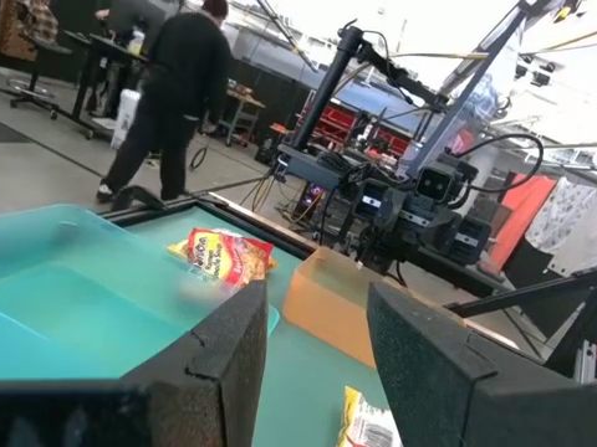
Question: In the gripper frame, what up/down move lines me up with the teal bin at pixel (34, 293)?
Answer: down by 5.0 in

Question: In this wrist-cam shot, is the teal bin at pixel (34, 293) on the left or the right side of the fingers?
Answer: left

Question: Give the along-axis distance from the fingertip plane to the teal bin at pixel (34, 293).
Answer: approx. 9.1 in

